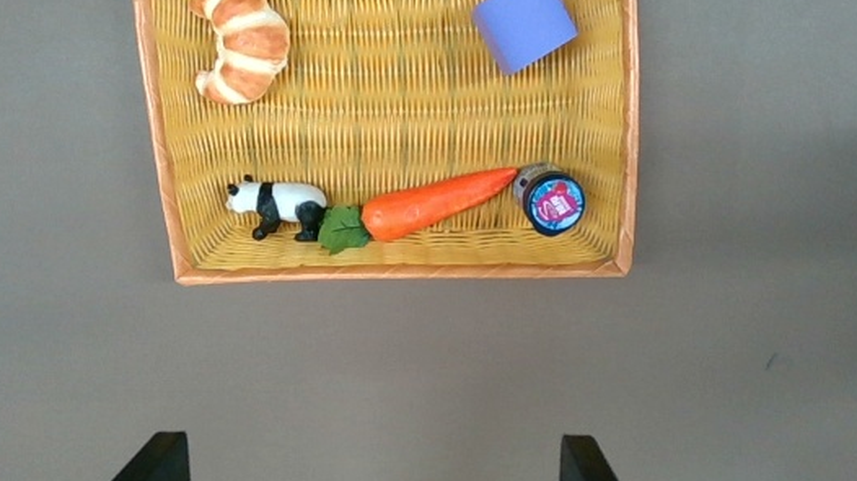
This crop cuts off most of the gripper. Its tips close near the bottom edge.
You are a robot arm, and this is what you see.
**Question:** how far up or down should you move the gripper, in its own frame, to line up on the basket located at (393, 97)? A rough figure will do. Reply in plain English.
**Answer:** The gripper's vertical error to the basket located at (393, 97), expressed in its own frame, is 6 inches up.

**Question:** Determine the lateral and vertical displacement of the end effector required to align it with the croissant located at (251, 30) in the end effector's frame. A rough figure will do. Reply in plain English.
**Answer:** About 5 inches to the left and 8 inches up.

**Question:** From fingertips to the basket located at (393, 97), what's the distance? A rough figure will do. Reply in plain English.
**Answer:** Estimated at 17 inches.

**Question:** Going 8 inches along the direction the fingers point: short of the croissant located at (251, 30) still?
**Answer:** yes

